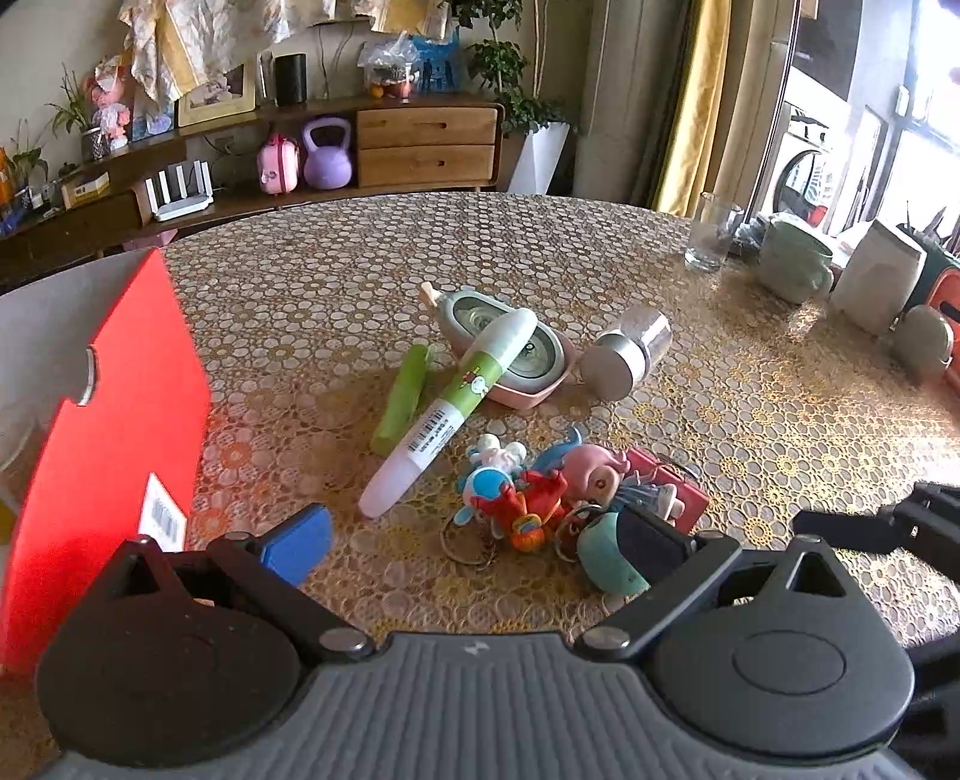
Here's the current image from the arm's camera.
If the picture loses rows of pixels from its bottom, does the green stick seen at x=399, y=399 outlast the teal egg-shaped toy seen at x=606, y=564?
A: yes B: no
A
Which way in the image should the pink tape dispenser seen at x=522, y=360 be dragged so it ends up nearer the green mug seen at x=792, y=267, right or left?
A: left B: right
B
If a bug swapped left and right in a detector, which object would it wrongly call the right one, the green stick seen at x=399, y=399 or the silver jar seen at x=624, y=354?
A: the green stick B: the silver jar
A
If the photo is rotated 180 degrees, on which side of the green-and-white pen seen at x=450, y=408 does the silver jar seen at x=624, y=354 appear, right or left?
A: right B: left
B
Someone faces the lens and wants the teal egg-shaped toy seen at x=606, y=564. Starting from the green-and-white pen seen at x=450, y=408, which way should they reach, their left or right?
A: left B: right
A
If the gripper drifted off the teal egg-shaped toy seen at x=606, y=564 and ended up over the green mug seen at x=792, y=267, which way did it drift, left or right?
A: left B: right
B
